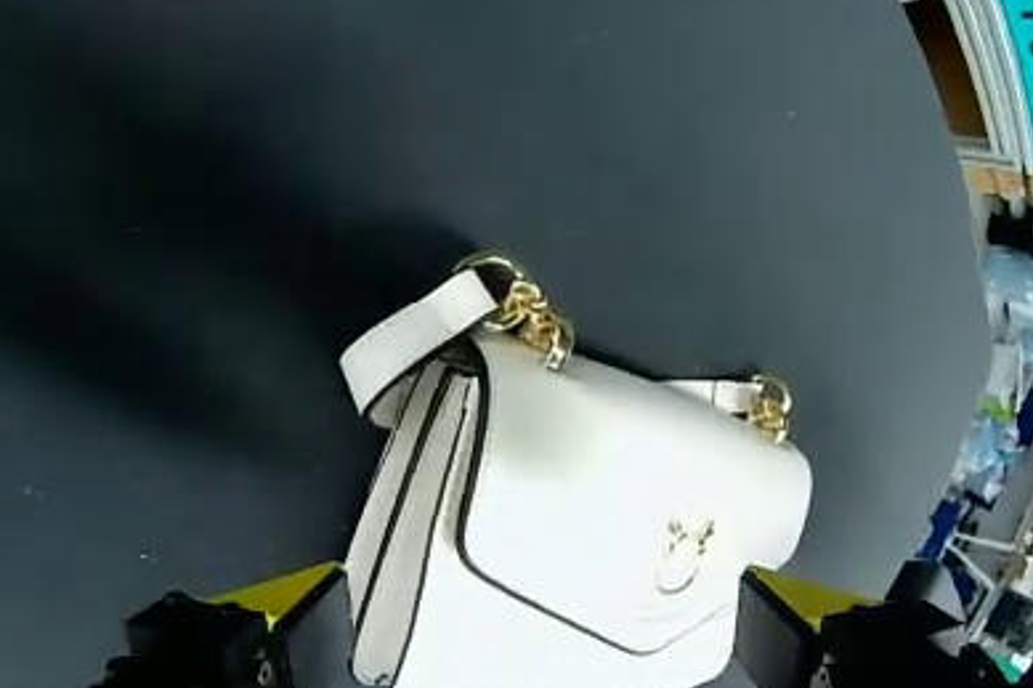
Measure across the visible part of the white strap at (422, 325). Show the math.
True size ≈ 5.2 cm
Edge pixels: (354, 402), (472, 272)
Apparent size = √((472 − 354)² + (402 − 272)²) = 176 px
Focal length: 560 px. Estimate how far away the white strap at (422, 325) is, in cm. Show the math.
Depth = focal length × true size ÷ apparent size = 560 × 5.2 ÷ 176 = 16.5 cm
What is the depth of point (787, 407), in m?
0.292
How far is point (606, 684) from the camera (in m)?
0.212
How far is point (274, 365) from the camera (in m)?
0.165
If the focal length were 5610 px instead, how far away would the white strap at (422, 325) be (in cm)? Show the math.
Depth = focal length × true size ÷ apparent size = 5610 × 5.2 ÷ 176 = 165.8 cm
